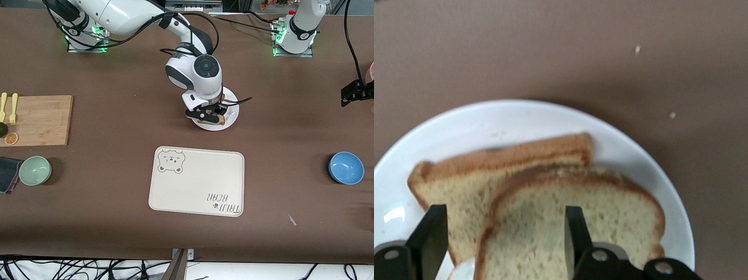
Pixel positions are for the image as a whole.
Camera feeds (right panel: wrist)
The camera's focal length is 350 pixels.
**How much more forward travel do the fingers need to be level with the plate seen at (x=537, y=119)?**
1.9 in

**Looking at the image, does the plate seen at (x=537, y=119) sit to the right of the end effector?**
Yes

